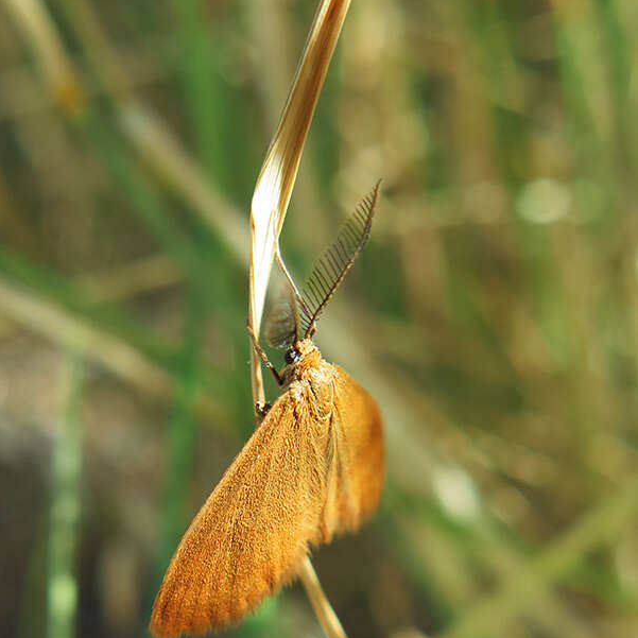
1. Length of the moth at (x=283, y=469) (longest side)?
0.021 m
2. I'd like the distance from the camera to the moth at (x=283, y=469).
0.058 m
